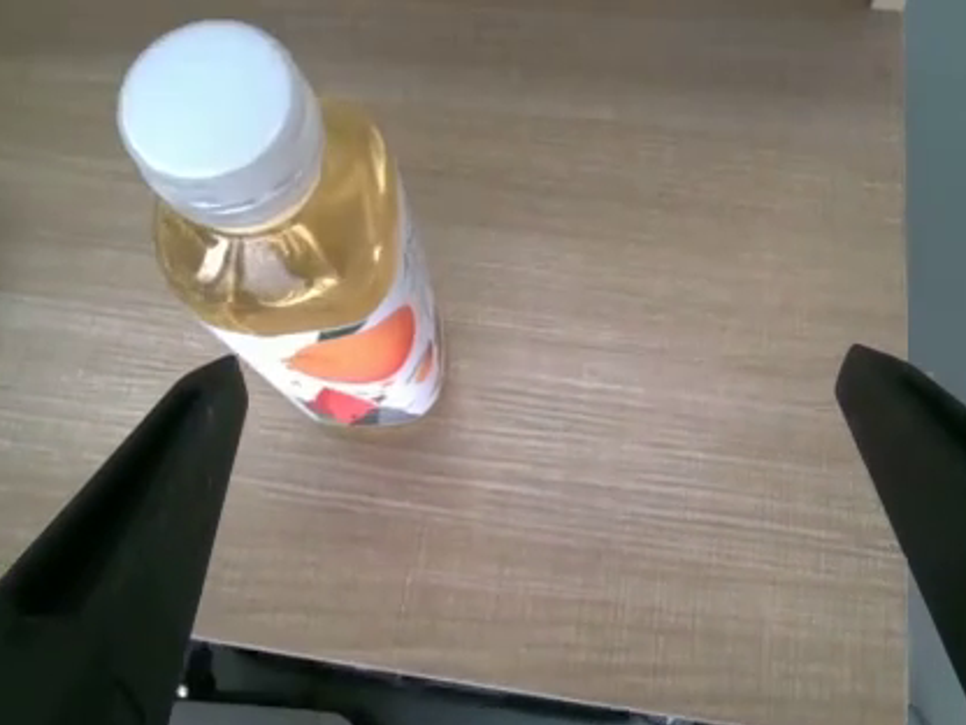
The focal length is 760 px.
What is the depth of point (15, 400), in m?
0.34
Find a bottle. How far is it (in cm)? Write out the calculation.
Position in the image: (286, 245)
Edge pixels: (160, 265), (400, 193)
Apparent size = sqrt((400 - 160)^2 + (265 - 193)^2) = 251 px
Actual size: about 6.4 cm
Depth = focal length * actual size / apparent size = 760 * 6.4 / 251 = 19.4 cm
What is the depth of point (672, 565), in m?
0.30
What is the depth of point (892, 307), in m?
0.33
